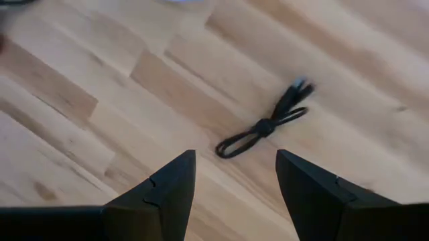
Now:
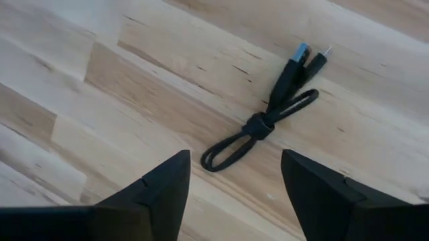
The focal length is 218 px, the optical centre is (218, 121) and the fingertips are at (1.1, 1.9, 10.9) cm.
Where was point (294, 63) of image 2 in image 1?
[293, 88]
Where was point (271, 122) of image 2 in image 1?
[273, 126]
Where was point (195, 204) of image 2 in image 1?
[205, 185]
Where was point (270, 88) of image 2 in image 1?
[274, 102]
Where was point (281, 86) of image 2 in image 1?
[283, 102]
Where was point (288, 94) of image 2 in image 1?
[287, 108]
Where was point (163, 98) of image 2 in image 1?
[193, 99]
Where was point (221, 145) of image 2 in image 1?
[233, 139]
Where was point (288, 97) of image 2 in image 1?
[286, 110]
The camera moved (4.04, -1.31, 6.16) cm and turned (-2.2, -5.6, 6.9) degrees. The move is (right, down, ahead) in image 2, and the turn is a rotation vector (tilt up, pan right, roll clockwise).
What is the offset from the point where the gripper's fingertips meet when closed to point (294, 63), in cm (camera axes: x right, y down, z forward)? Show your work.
In image 1: (293, 88)
Lens distortion: small
With the camera's turn undone = (293, 88) rotated by (2.2, 5.6, -6.9) degrees = (313, 67)
Disparity in x = 313 − 294 = 19 px
Pixels from centre = 313 − 218 = 95 px
Depth = (focal length × move right − pixels from centre × move ahead) ÷ disparity = (218 × 4.04 − 95 × 6.16) ÷ 19 = (880.72 − 585.2) ÷ 19 = 295.52 ÷ 19 = 15.6 cm
Right of the camera = (x − centre x) × depth ÷ focal length = (294 − 218) × 15.6 ÷ 218 = 5.4 cm
Down from the camera = (y − centre y) × depth ÷ focal length = (63 − 121) × 15.6 ÷ 218 = -4.2 cm
From the fingertips = (right, down, depth) − fingertips = (5.4, -4.2, 15.6) − (1.1, 1.9, 10.9) = (4.3, -6.1, 4.7) cm
Would the fingertips close on that exact spot? no
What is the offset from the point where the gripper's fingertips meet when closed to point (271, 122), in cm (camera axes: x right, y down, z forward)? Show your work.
In image 1: (273, 126)
Lens distortion: small
With the camera's turn undone = (273, 126) rotated by (2.2, 5.6, -6.9) degrees = (296, 110)
Disparity in x = 296 − 271 = 25 px
Pixels from centre = 296 − 218 = 78 px
Depth = (focal length × move right − pixels from centre × move ahead) ÷ disparity = (218 × 4.04 − 78 × 6.16) ÷ 25 = (880.72 − 480.48) ÷ 25 = 400.24 ÷ 25 = 16.0 cm
Right of the camera = (x − centre x) × depth ÷ focal length = (271 − 218) × 16.0 ÷ 218 = 3.9 cm
Down from the camera = (y − centre y) × depth ÷ focal length = (122 − 121) × 16.0 ÷ 218 = 0.1 cm
From the fingertips = (right, down, depth) − fingertips = (3.9, 0.1, 16.0) − (1.1, 1.9, 10.9) = (2.8, -1.8, 5.1) cm
Would the fingertips close on that exact spot? no
